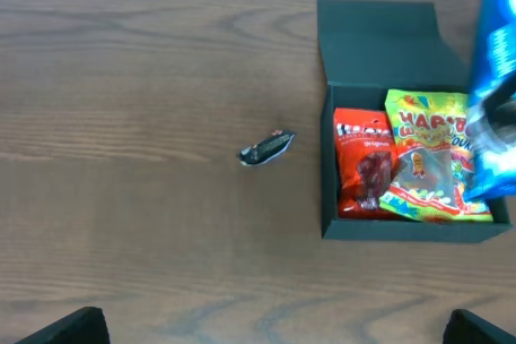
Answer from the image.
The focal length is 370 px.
After a 20 cm push forward along its pointing axis, is the end effector still shy of the packet @ [426, 113]? Return a boolean. -> True
Work out how far left or right the packet @ [426, 113] is from the claw. (in centimetres) Leave out the unit. Count right as positive. -> +18.3
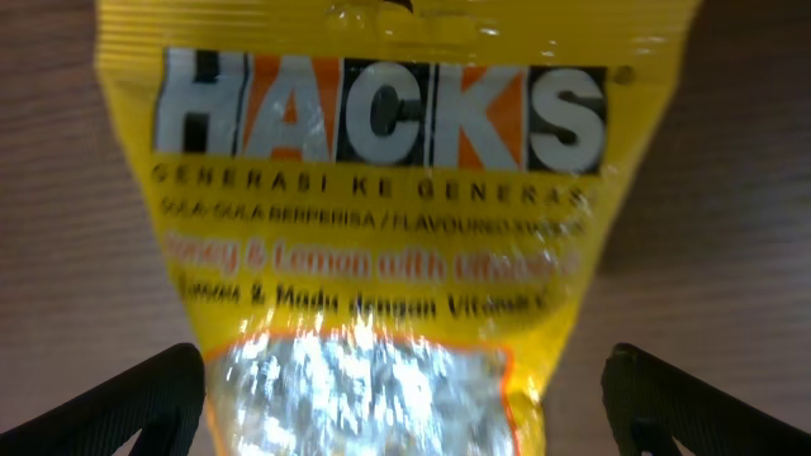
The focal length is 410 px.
Work out how far left or right the packet is from the claw. (in centimetres) Leave out the unit. Positive means right. -> -0.3
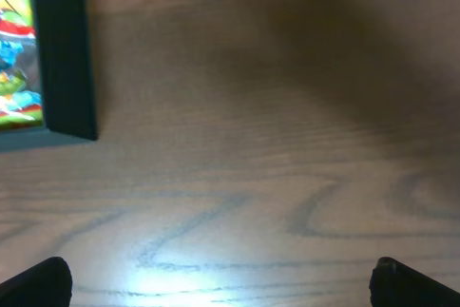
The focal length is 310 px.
Work out how far left or right the box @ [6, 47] is from the claw. (in centimetres) Leave out the unit. Count right as positive. -> -15.0
